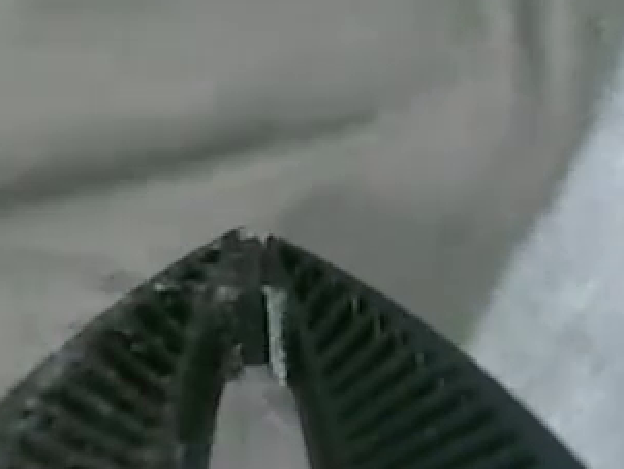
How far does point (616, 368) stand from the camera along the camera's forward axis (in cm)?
17.6

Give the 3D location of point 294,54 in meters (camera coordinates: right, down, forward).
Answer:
(-0.003, -0.029, 0.151)

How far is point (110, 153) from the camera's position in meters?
0.148

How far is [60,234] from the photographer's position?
5.89 inches

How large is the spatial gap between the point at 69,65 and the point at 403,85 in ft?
0.178

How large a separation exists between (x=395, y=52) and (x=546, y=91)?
0.028 metres

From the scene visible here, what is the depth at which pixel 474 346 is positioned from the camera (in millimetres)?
171

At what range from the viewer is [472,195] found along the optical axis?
0.163 m

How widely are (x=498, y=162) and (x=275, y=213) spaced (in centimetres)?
4.0

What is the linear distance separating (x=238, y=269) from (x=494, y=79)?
0.061 meters

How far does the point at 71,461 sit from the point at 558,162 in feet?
0.338

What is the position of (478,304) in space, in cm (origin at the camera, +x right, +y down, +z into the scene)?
(3.0, 1.2, 16.9)

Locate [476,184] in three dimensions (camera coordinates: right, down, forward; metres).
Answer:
(0.029, -0.009, 0.162)

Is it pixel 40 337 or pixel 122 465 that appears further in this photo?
pixel 40 337

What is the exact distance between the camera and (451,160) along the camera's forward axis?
0.525ft

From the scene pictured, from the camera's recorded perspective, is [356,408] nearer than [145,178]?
Yes

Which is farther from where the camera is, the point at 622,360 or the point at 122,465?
the point at 622,360

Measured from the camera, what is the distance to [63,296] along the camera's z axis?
151 mm

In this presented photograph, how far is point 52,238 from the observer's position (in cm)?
14.9

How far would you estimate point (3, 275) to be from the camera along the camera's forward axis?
149mm
